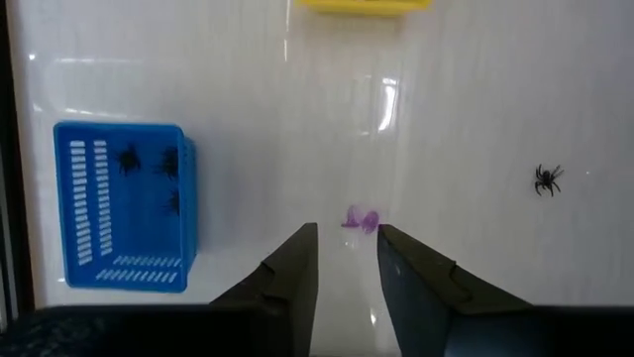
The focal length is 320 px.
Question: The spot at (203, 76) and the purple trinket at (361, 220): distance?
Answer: Around 21.5 centimetres.

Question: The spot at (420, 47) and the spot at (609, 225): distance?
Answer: Around 27.0 centimetres.

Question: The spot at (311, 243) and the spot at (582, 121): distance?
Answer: Around 35.5 centimetres.

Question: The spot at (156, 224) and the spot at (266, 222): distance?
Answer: Around 11.8 centimetres.

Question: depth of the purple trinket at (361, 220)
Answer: Around 33.5 centimetres.

